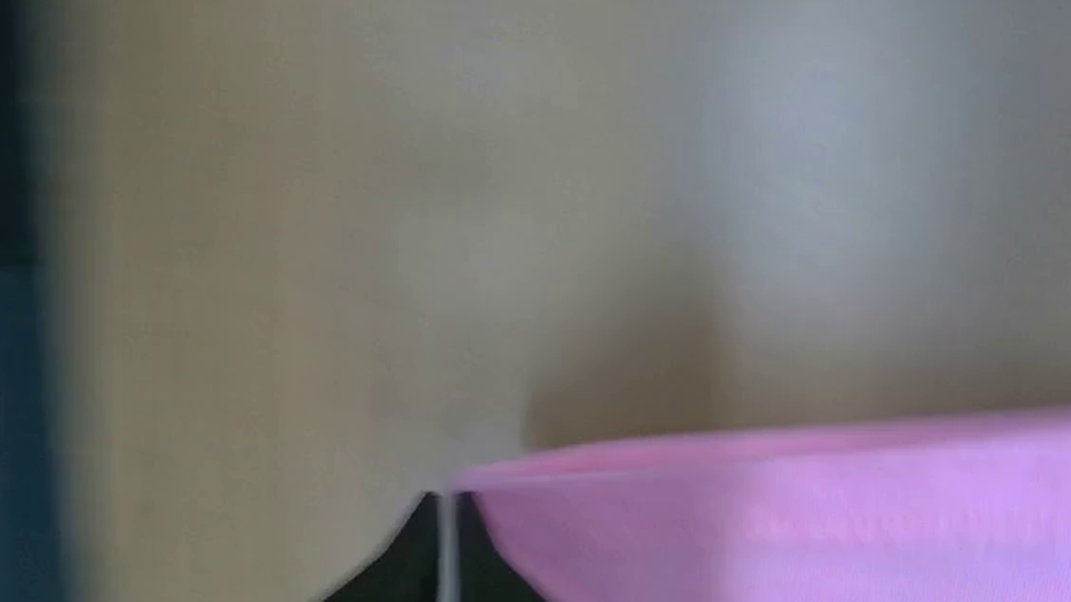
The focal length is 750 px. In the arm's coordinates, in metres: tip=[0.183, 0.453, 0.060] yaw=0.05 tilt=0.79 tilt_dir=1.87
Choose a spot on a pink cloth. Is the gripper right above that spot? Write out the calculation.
Pink cloth: at (916, 544)
Going straight down, the gripper lands at: (488, 474)
Error right in the image ≈ 0.093 m
Error up in the image ≈ -0.011 m
Image right, in the arm's axes = (cos(yaw), sin(yaw)) = (cos(0.05), sin(0.05)) = (0.999, 0.050)
Image up, in the arm's axes = (-sin(yaw), cos(yaw)) = (-0.050, 0.999)
Move = error right × image right + error up × image up = 0.093 × (0.999, 0.050) + (-0.011) × (-0.050, 0.999) = (0.093, -0.006) m
Goal = tip + move = (0.183, 0.453) + (0.093, -0.006) = (0.276, 0.447) m
Distance to move = √(0.093² + (-0.006)²) = 0.093 m
Lined up (within 0.02 m)? 0.093 ≥ 0.02, so no
